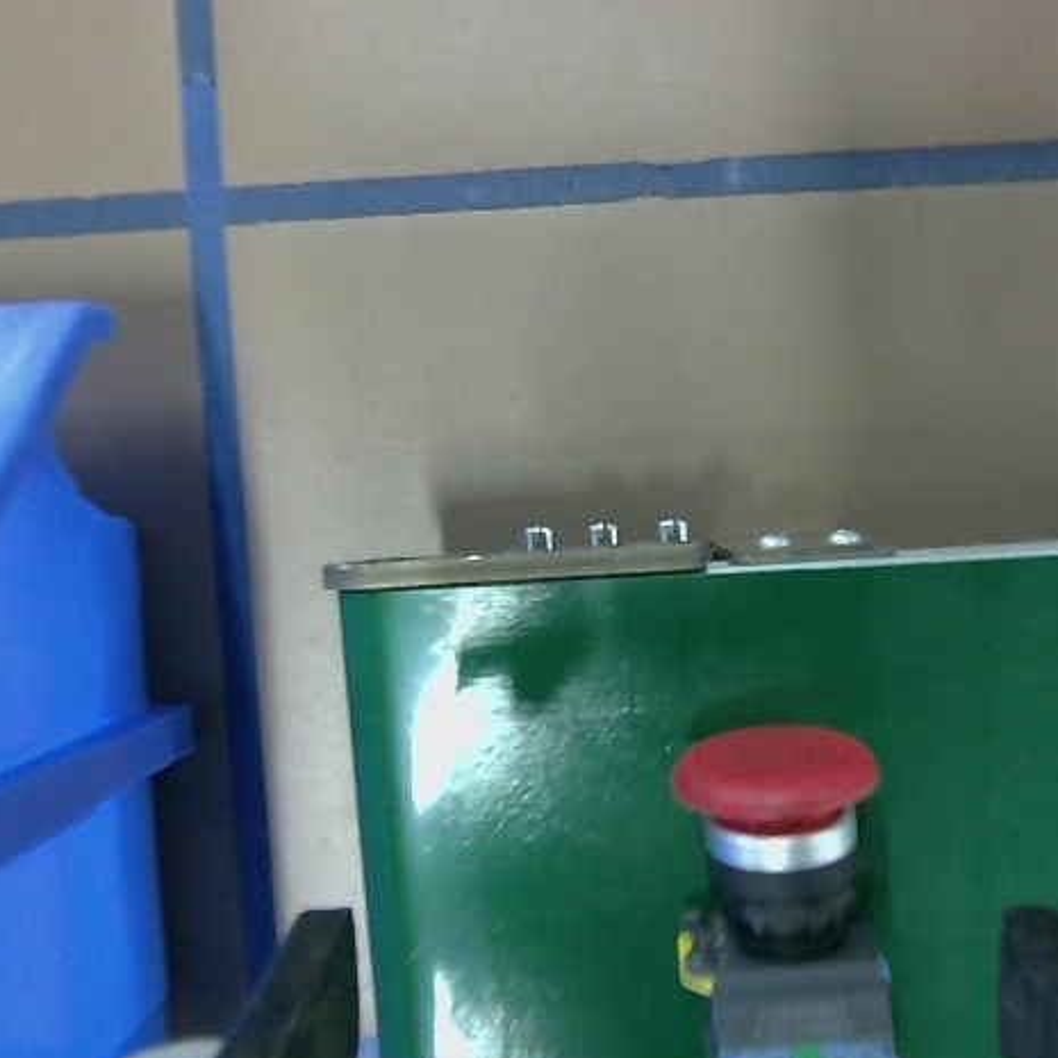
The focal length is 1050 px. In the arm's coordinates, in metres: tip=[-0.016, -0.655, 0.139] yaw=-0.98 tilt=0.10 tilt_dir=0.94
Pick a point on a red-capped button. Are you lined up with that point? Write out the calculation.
Red-capped button: pixel (774, 779)
Going straight down, the gripper lands at: (678, 814)
Offset right in the picture ≈ 0.020 m
Offset up in the picture ≈ 0.010 m
Picture right, in the arm's axes = (cos(yaw), sin(yaw)) = (cos(-0.98), sin(-0.98)) = (0.557, -0.830)
Picture up, in the arm's axes = (-sin(yaw), cos(yaw)) = (0.830, 0.557)
Move = offset right * picture right + offset up * picture up = 0.020 * (0.557, -0.830) + 0.010 * (0.830, 0.557) = (0.019, -0.011) m
New position = tip + move = (-0.016, -0.655) + (0.019, -0.011) = (0.003, -0.666) m
Length of the move = sqrt(0.019^2 + (-0.011)^2) = 0.022 m
Lined up (within 0.02 m)? 0.022 >= 0.02, so no
